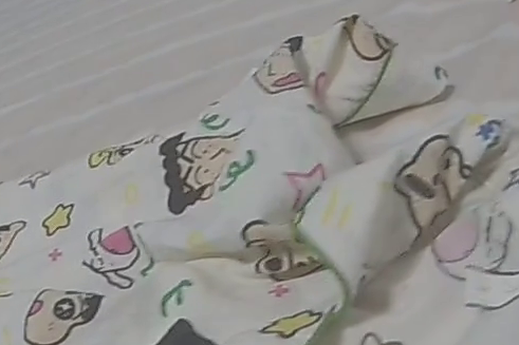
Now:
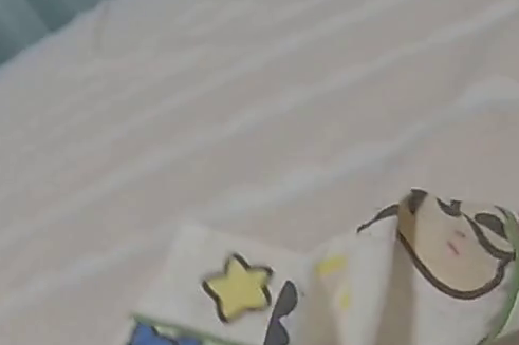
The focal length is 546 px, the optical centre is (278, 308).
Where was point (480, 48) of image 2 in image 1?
out of view
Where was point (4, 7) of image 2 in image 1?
out of view
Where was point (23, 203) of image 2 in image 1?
[86, 65]
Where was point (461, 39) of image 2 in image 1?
out of view
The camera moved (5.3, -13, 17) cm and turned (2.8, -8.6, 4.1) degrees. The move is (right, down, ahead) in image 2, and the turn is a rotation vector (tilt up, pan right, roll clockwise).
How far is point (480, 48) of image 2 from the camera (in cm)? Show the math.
Match in image 1: out of view, so can't triangulate
Depth by eye ~ 22.7 cm
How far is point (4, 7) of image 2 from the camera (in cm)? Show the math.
Match in image 1: out of view, so can't triangulate
Depth by eye ~ 118.1 cm
